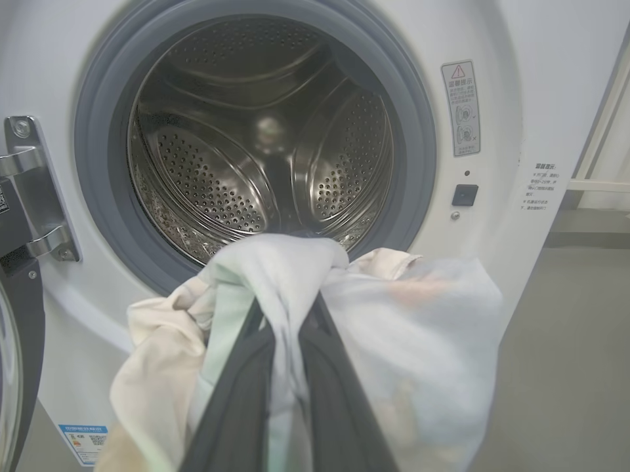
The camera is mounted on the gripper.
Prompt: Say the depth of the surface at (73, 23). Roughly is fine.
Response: 21 centimeters

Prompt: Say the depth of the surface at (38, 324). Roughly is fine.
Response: 26 centimeters

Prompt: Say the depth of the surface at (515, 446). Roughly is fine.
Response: 54 centimeters

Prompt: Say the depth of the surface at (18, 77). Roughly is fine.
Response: 22 centimeters

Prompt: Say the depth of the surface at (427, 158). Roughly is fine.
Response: 29 centimeters

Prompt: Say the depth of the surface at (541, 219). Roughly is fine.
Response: 32 centimeters

